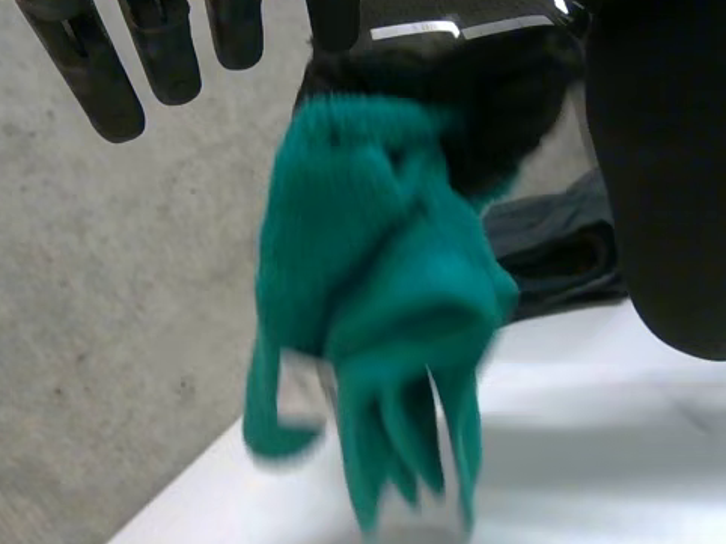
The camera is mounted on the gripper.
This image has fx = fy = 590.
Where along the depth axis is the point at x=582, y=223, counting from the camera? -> 20.4 inches
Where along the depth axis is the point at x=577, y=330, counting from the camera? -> 19.8 inches
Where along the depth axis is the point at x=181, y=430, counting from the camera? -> 26.0 inches
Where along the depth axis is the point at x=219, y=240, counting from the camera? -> 29.2 inches
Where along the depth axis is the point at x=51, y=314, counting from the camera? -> 23.0 inches
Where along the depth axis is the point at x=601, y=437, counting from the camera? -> 14.7 inches
